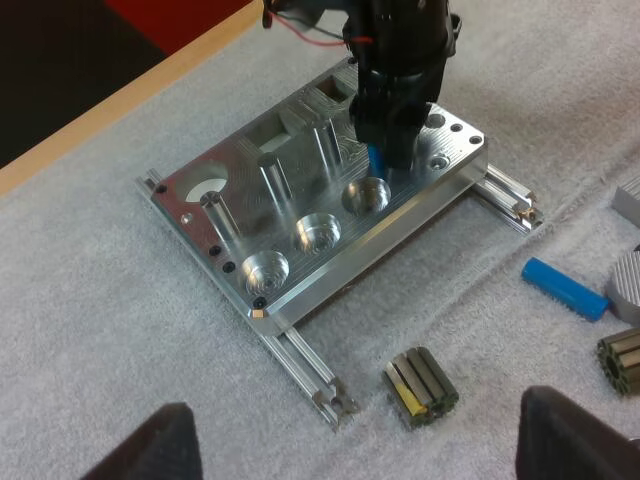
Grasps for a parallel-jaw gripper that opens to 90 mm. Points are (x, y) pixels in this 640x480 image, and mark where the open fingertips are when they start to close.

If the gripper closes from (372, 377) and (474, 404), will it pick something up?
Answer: Yes

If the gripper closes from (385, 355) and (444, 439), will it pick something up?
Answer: Yes

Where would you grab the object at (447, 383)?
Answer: [[382, 413], [454, 369]]

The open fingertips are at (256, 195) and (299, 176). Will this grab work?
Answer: Yes

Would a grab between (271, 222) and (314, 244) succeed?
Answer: No

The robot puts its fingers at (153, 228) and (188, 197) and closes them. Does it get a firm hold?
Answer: No

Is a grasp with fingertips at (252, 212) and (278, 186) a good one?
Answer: No

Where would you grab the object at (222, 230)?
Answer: [[205, 239], [240, 207]]

